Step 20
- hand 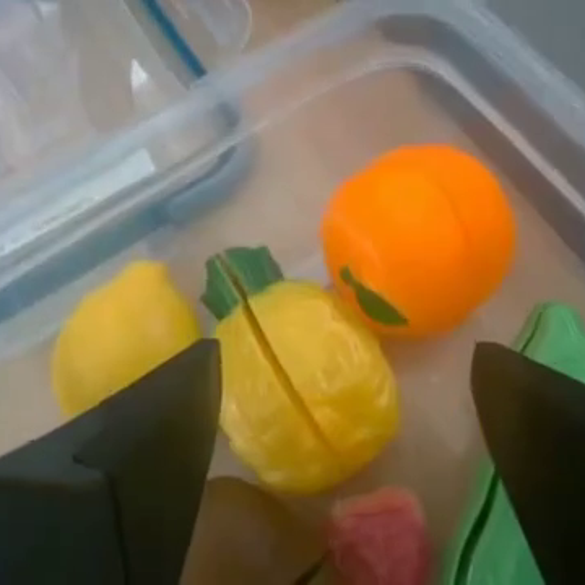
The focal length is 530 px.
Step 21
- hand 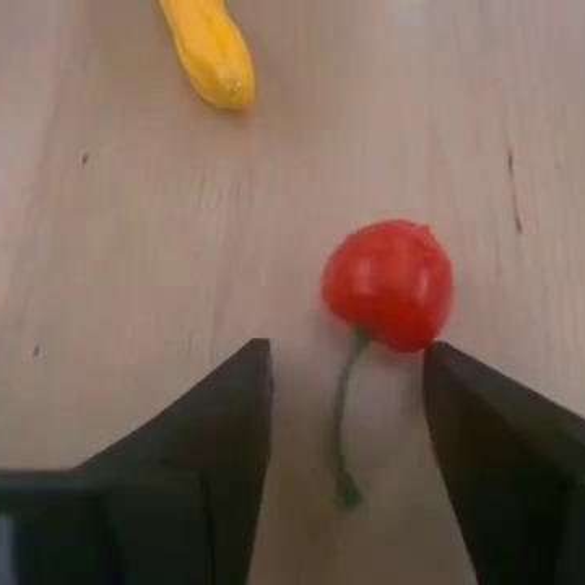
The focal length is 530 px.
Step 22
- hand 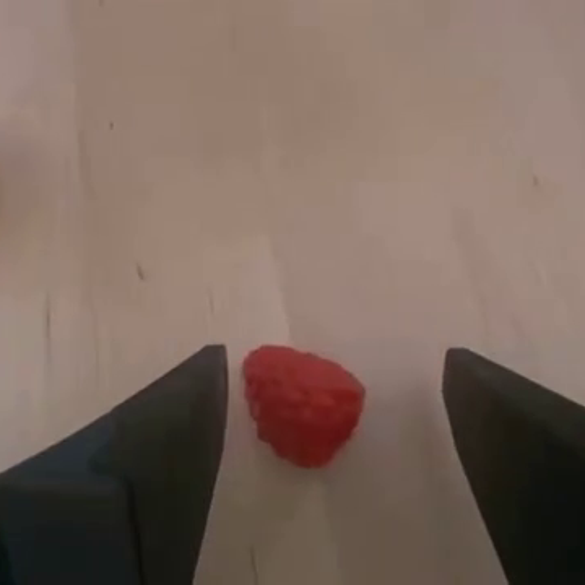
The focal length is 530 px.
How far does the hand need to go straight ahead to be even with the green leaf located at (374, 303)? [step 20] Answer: 3.4 centimeters
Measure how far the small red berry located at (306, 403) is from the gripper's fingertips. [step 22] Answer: 0.9 centimeters
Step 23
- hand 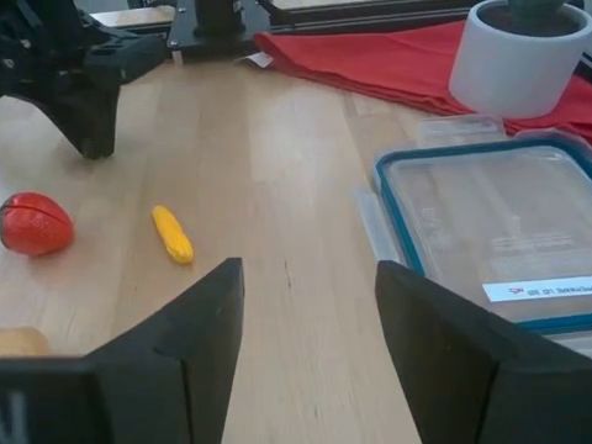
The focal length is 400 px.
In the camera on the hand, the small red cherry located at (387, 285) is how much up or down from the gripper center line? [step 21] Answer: 2.3 centimeters up
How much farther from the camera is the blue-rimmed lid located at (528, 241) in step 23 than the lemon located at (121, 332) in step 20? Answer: 12.8 centimeters
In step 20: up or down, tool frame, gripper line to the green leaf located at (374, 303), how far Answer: 0.3 centimeters up
